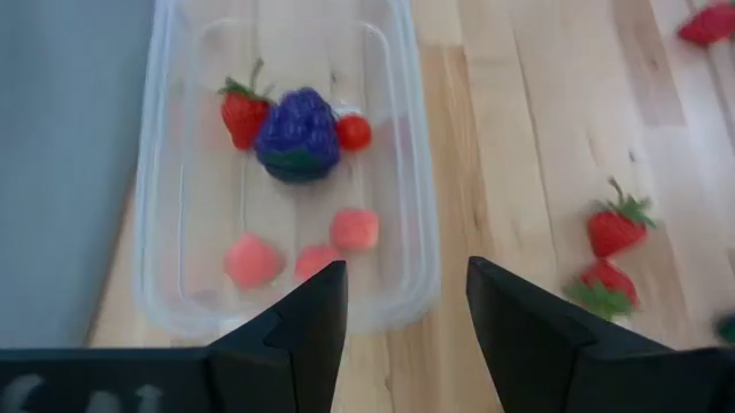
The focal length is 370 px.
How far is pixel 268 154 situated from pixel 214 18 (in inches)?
5.57

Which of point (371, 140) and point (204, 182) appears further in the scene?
point (371, 140)

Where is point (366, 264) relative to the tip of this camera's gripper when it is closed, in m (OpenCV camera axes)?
(-0.013, 0.015, 0.128)

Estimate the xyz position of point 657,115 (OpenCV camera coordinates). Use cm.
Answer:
(22.8, -7.6, 29.3)

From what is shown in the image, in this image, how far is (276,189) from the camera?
24.3cm

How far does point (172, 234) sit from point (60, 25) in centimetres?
15.5

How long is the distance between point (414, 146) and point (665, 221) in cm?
22.3

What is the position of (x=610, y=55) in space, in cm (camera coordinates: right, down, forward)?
(19.7, -12.8, 30.4)

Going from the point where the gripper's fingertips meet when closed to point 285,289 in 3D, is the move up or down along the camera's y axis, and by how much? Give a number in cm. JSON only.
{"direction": "down", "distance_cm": 2.9}

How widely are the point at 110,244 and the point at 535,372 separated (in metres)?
0.237

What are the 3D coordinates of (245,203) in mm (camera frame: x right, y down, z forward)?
(-81, -5, 238)

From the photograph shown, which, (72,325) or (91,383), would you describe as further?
(72,325)

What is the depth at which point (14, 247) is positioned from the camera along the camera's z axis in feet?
0.670

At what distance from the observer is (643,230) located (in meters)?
0.234

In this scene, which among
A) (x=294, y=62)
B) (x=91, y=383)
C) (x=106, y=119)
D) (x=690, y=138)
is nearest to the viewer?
(x=91, y=383)

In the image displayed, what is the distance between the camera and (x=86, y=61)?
237mm

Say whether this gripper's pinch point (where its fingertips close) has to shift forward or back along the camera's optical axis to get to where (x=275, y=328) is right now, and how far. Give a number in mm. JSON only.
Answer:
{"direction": "back", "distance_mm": 45}

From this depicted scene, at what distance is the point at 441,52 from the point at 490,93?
5.0 centimetres

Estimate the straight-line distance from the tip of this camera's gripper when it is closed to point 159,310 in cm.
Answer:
9.7

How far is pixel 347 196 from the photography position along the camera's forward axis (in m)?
0.247

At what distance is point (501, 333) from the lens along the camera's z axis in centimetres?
8.3

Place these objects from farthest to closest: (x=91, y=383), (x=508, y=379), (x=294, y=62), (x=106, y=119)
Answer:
(x=294, y=62)
(x=106, y=119)
(x=508, y=379)
(x=91, y=383)

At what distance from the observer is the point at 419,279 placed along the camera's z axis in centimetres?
15.5

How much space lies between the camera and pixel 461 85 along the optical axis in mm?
280

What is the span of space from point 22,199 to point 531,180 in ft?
1.054

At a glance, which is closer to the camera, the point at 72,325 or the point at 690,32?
the point at 72,325

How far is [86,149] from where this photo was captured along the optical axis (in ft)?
0.739
